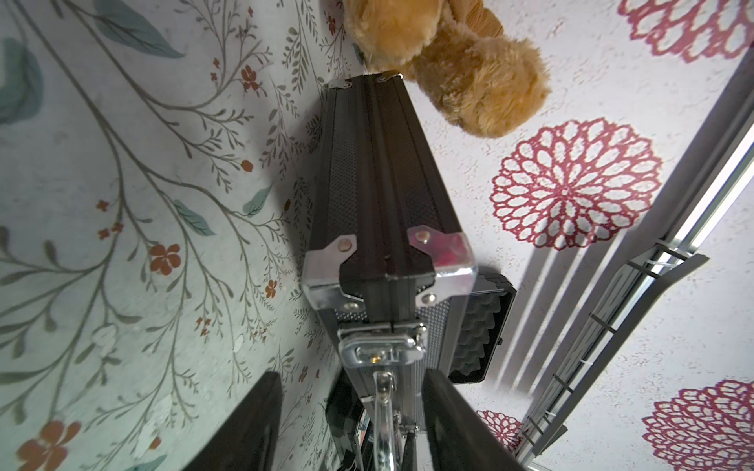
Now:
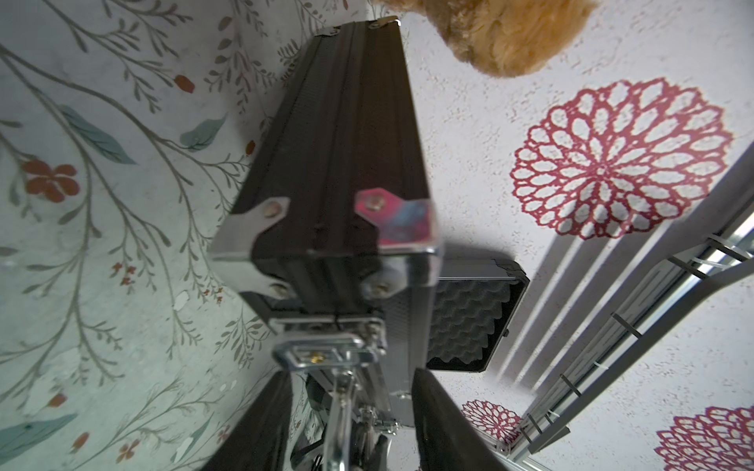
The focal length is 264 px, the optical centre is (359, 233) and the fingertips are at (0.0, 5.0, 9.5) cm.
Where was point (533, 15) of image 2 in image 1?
[507, 99]
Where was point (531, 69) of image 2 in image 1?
[508, 132]
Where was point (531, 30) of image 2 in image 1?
[506, 109]
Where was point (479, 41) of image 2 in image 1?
[467, 114]
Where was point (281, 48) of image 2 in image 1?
[308, 122]
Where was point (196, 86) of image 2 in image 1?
[254, 166]
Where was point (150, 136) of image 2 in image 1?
[224, 211]
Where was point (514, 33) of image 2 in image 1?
[493, 110]
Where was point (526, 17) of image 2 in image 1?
[502, 101]
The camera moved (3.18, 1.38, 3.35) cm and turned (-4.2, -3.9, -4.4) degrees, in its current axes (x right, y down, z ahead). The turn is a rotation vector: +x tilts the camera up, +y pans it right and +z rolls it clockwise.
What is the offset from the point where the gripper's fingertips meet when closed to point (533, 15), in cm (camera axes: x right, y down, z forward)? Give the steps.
Same point in image 1: (507, 99)
Lens distortion: small
Corrected for the turn = (507, 99) rotated by (4.2, 3.9, 4.4) degrees = (550, 81)
Disparity in y = 81 − 15 = 66 px
Pixels from centre = 81 − 233 = -152 px
Depth = (focal length × move down − pixels from centre × move ahead) ÷ disparity = (264 × 1.38 − (-152) × 3.35) ÷ 66 = (364.32 − (-509.2)) ÷ 66 = 873.52 ÷ 66 = 13.2 cm
Right of the camera ≈ 8.8 cm
Down from the camera ≈ -10.2 cm
From the fingertips = (right, down, depth) − fingertips = (8.8, -10.2, 13.2) − (0.0, 5.0, 9.5) = (8.8, -15.2, 3.7) cm
Between the fingers? no
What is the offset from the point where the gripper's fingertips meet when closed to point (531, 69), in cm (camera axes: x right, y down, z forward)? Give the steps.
Same point in image 1: (508, 132)
Lens distortion: small
Corrected for the turn = (508, 132) rotated by (4.2, 3.9, 4.4) degrees = (547, 118)
Disparity in y = 118 − 69 = 49 px
Pixels from centre = 118 − 233 = -115 px
Depth = (focal length × move down − pixels from centre × move ahead) ÷ disparity = (264 × 1.38 − (-115) × 3.35) ÷ 49 = (364.32 − (-385.25)) ÷ 49 = 749.57 ÷ 49 = 15.3 cm
Right of the camera ≈ 10.1 cm
Down from the camera ≈ -8.9 cm
From the fingertips = (right, down, depth) − fingertips = (10.1, -8.9, 15.3) − (0.0, 5.0, 9.5) = (10.1, -13.9, 5.8) cm
Between the fingers? no
